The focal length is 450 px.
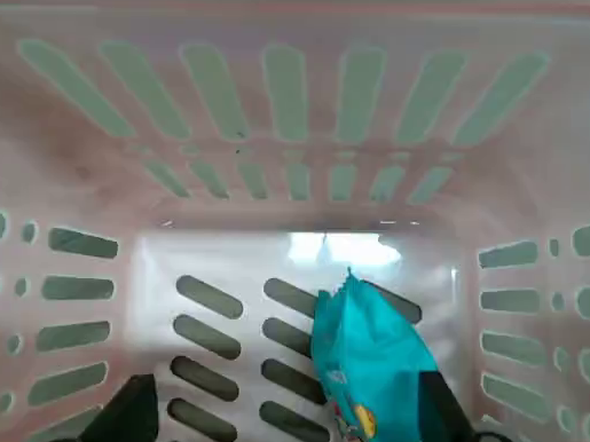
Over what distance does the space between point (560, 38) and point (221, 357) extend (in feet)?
0.579

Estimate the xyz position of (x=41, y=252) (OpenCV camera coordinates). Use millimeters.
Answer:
(-82, 10, 147)

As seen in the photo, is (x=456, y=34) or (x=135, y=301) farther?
(x=135, y=301)

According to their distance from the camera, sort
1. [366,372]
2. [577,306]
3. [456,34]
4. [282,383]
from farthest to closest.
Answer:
[282,383]
[366,372]
[577,306]
[456,34]

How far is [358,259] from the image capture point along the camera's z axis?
20.7 cm

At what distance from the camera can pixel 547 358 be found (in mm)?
135

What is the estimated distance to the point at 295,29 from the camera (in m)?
0.083

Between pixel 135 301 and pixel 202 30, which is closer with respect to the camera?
pixel 202 30

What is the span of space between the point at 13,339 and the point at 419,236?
16.2cm

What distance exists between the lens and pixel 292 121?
121 millimetres

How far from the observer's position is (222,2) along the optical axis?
0.077 meters

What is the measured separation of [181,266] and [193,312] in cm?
2.2

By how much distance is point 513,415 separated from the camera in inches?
6.05

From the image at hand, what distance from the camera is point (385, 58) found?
9.0 cm

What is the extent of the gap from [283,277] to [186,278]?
0.149ft

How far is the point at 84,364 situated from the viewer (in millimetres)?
171

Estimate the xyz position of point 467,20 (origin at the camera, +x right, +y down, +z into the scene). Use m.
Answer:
(0.031, -0.036, 0.078)

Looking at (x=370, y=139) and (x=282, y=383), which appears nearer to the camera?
(x=370, y=139)

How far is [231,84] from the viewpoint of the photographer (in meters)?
0.103

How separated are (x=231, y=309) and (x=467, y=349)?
107 mm

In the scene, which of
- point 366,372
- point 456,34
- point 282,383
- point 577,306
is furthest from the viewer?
point 282,383

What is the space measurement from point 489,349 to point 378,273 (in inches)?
2.26

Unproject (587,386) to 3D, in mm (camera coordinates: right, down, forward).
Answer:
(80, 45, 116)
